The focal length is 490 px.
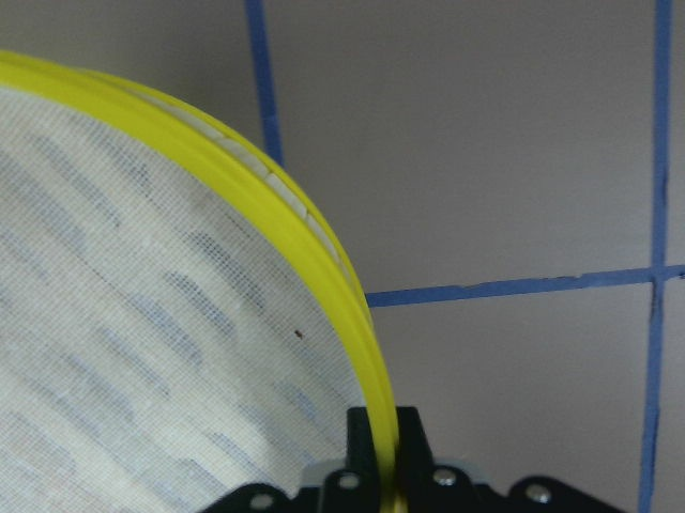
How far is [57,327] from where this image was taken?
157 millimetres

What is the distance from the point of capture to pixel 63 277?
5.98 inches

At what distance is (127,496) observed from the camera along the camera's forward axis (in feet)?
0.571

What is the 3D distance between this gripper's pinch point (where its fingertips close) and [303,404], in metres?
0.028

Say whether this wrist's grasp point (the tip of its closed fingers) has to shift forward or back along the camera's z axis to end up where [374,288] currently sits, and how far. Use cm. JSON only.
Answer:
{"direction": "forward", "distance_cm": 15.2}

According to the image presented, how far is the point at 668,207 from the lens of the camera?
31.2 cm

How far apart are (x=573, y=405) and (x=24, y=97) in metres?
0.350

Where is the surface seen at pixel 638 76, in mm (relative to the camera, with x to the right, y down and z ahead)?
(172, -106, 293)

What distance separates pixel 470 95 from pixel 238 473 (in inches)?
9.26

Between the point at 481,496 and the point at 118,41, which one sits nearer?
the point at 481,496

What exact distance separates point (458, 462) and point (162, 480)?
0.108 metres

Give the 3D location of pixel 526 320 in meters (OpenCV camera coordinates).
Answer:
(0.115, 0.044, 0.322)

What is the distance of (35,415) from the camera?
16.7 cm

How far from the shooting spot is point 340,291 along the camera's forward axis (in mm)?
120

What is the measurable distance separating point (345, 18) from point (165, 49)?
10.3 cm

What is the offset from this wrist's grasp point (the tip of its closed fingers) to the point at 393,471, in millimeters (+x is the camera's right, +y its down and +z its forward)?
(1, -1, -27)

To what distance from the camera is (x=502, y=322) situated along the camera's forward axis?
322 mm

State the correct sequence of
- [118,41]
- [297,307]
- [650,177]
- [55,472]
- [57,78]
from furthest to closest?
1. [650,177]
2. [118,41]
3. [55,472]
4. [297,307]
5. [57,78]

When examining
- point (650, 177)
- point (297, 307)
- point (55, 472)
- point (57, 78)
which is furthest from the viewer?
point (650, 177)

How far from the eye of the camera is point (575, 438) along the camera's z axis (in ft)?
1.130

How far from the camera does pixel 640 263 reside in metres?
0.319

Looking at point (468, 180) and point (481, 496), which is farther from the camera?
point (468, 180)

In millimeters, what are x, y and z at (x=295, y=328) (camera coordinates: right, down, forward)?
(-16, 23, 152)

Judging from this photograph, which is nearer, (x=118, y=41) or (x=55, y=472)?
(x=55, y=472)

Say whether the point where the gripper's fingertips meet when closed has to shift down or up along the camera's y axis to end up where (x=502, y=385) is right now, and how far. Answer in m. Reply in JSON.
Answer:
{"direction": "down", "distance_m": 0.029}

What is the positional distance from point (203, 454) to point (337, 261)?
0.090 metres

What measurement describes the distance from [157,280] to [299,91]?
173mm
